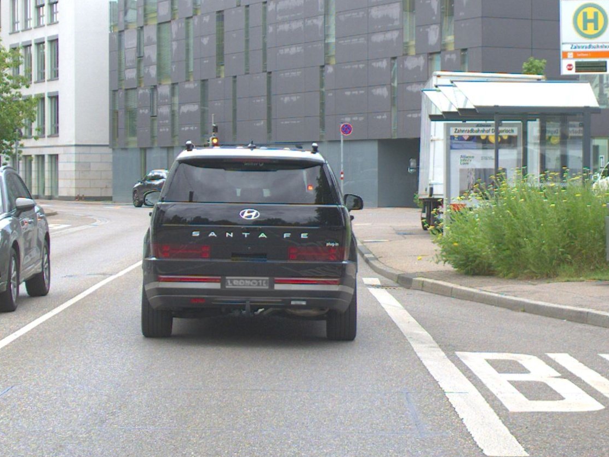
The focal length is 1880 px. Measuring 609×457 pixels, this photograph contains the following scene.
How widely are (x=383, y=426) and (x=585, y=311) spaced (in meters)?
8.97

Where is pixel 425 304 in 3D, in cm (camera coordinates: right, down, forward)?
(143, 89, 2212)

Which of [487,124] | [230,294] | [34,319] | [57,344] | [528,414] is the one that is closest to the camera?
[528,414]

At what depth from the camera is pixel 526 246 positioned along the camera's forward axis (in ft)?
82.5

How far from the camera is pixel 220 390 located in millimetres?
12839

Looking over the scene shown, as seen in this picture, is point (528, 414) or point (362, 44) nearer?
point (528, 414)

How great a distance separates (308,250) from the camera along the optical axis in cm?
1524

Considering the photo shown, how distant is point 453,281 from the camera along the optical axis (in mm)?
24833

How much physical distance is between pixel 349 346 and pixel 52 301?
20.2 feet

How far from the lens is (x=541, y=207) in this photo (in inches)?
979

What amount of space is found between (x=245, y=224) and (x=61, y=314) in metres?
4.90

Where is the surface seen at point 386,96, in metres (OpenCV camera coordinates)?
(3.35, -5.32, 76.33)

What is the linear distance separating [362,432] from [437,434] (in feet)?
1.42

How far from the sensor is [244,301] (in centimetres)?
1523

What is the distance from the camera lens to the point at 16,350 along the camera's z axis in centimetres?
1558

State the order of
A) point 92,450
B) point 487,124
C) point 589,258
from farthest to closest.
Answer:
point 487,124, point 589,258, point 92,450

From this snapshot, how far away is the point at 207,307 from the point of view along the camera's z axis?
15.3 meters

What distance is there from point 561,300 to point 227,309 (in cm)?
690

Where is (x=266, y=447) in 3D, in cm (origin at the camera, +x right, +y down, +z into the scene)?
(-20, 118, 1016)

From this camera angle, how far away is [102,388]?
504 inches

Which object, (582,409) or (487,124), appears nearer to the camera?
(582,409)

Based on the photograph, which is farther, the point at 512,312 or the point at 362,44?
the point at 362,44

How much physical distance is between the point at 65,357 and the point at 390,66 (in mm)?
61563
